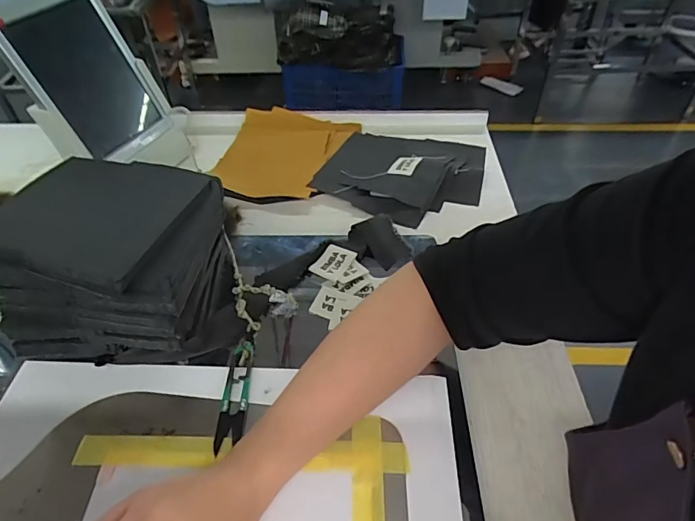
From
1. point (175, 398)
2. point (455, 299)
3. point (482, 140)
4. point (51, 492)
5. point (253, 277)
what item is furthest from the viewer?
point (482, 140)

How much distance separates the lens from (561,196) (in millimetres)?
2343

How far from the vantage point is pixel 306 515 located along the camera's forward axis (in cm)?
35.3

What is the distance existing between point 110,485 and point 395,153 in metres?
0.539

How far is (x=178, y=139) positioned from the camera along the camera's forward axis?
0.687m

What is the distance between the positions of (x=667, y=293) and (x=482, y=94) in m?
2.714

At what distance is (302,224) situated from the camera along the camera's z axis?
1.983 ft

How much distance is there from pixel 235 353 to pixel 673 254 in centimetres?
34.6

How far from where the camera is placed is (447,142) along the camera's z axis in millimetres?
744

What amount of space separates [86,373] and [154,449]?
0.335ft

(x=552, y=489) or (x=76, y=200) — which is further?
(x=76, y=200)

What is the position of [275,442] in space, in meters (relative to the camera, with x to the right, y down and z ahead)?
(-0.051, 0.129, 0.337)

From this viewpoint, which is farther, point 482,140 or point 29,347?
point 482,140

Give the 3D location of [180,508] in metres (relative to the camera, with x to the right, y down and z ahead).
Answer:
(-0.102, 0.152, 0.291)

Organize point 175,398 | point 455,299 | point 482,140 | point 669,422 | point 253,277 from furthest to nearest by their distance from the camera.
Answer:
point 482,140 → point 253,277 → point 175,398 → point 455,299 → point 669,422

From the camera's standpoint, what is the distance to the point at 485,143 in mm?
761

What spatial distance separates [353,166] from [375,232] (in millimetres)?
159

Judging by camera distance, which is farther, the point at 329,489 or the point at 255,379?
the point at 255,379

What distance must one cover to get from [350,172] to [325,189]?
5.1 centimetres

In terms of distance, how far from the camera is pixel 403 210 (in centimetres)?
61.5

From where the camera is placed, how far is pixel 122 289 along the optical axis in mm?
383

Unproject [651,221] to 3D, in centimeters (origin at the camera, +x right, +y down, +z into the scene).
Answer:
(14.9, -1.9, 23.4)

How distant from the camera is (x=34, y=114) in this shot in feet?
1.799
